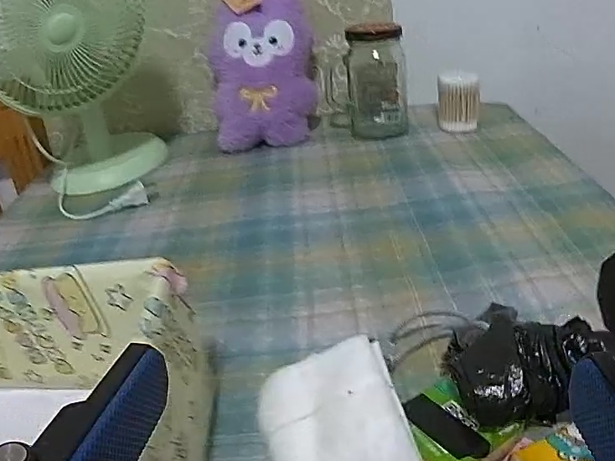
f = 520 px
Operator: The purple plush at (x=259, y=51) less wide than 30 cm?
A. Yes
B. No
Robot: A.
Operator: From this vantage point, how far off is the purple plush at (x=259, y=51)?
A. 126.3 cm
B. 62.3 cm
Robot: B.
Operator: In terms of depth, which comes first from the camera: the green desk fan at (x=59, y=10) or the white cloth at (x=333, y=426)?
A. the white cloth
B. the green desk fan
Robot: A.
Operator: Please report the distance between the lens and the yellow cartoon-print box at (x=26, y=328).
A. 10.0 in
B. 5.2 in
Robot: A.
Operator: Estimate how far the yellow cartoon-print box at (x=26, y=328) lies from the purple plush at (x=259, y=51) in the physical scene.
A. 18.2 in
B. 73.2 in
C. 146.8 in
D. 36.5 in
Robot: A.
